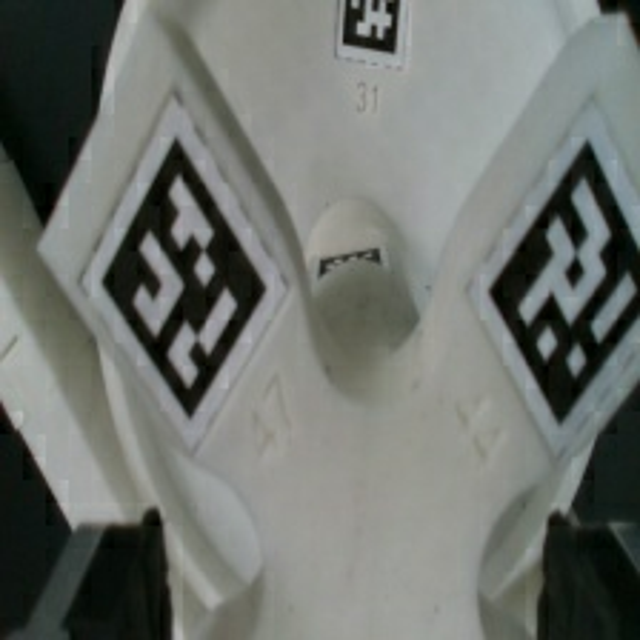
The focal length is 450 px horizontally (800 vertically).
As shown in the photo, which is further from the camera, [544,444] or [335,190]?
[335,190]

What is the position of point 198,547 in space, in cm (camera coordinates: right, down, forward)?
(-5.6, 5.8, 20.2)

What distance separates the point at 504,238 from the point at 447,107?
111mm

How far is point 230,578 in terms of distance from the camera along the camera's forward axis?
0.680 feet

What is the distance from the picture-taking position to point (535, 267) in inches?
2.90

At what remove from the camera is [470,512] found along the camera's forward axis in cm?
8.2

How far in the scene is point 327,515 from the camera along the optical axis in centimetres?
8.3

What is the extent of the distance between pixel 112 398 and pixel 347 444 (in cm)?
13.9

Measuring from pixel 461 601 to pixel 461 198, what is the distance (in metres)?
0.116

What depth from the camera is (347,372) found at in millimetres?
85

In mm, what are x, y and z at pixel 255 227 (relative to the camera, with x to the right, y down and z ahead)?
(-11, -8, 75)

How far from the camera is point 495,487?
0.081m

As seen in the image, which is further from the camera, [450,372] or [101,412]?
[101,412]

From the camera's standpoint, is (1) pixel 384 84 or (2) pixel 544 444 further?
(1) pixel 384 84

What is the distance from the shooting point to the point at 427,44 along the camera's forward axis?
17.2 centimetres

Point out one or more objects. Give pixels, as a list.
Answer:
- round hub [350,272]

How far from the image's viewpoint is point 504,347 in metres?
0.076

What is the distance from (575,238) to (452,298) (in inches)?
0.78
